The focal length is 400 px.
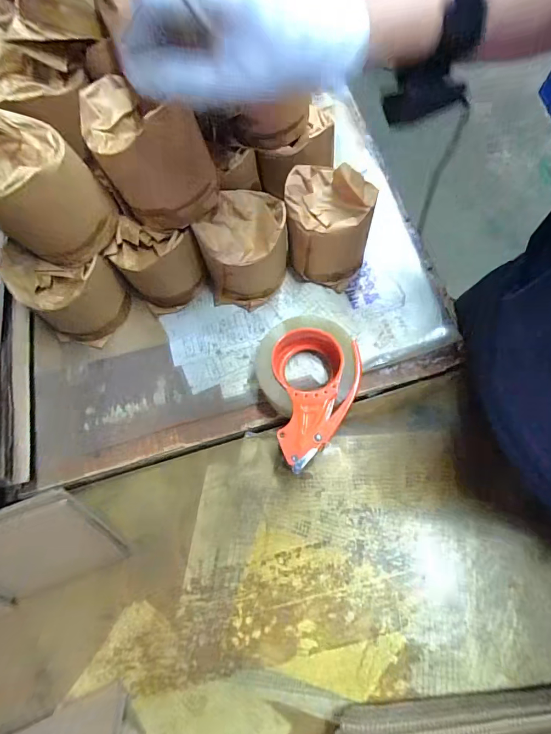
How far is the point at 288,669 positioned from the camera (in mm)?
414

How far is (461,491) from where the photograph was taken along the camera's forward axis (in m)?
0.450

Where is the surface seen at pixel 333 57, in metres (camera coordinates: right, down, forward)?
(0.039, -0.207, 0.255)

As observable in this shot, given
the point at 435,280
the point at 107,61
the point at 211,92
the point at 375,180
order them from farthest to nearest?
the point at 375,180
the point at 435,280
the point at 107,61
the point at 211,92

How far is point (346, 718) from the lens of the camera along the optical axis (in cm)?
39.1

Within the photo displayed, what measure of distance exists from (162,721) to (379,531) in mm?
282

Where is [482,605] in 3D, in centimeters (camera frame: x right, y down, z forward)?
(21.8, 24.9, 42.1)

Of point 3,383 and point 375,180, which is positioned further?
point 375,180

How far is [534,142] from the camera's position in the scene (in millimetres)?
478

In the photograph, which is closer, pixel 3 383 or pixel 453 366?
pixel 3 383

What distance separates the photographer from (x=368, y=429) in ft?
1.563

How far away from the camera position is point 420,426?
0.472 meters

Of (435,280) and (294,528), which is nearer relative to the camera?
(294,528)

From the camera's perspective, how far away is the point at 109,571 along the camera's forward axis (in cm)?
44.8

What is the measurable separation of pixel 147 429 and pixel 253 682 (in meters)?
0.284

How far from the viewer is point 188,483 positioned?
0.472m

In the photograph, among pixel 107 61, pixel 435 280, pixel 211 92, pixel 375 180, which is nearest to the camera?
pixel 211 92

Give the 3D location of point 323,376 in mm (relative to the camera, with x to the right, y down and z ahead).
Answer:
(61, 11, 493)

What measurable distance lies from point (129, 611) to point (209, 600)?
8.5cm

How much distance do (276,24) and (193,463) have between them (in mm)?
414

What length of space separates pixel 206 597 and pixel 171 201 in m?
0.414

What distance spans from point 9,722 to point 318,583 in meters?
0.320

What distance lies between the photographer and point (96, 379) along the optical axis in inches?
20.07
